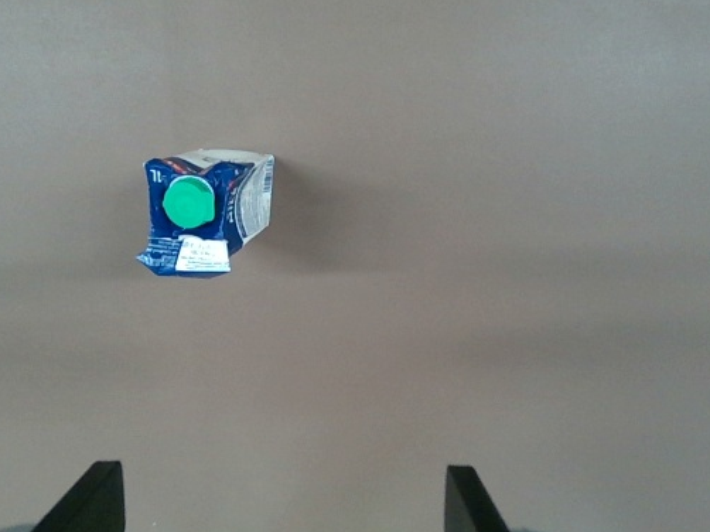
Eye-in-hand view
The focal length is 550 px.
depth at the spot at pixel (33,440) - 60cm.
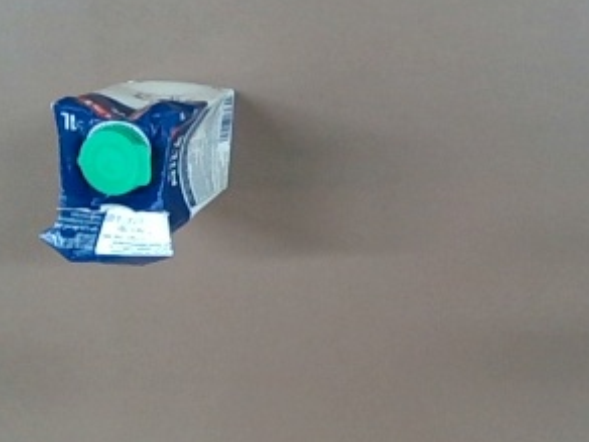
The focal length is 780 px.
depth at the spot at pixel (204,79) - 55cm.
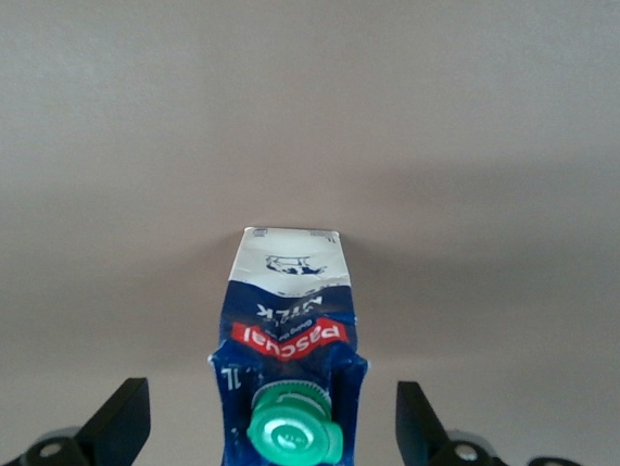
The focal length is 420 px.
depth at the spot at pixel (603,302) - 36cm.
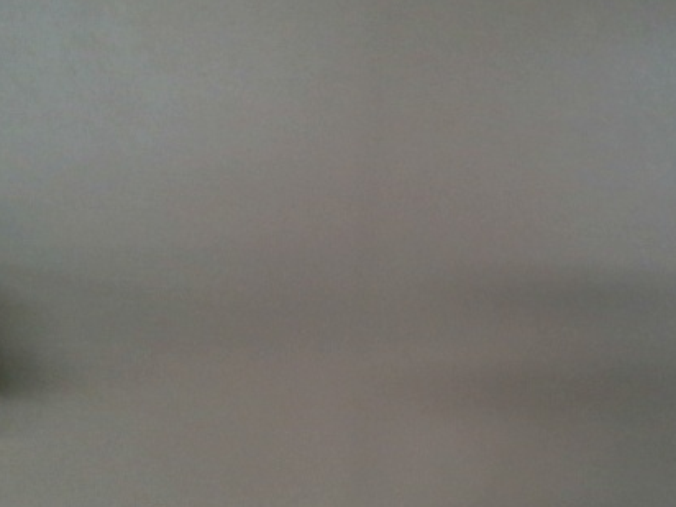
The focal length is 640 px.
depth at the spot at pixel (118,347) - 57cm.
